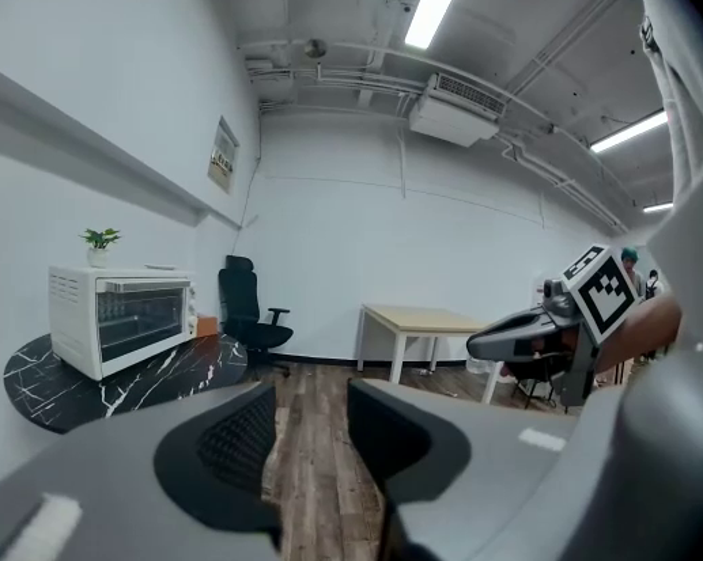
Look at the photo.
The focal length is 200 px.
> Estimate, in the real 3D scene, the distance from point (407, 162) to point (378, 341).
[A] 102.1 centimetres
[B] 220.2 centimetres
B
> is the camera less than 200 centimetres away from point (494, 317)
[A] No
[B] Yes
A
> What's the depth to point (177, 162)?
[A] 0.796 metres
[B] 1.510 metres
A
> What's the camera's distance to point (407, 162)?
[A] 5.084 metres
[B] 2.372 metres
B
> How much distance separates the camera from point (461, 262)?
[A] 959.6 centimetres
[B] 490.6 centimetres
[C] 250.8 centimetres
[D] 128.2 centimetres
C
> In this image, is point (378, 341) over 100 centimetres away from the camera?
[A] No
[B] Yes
B
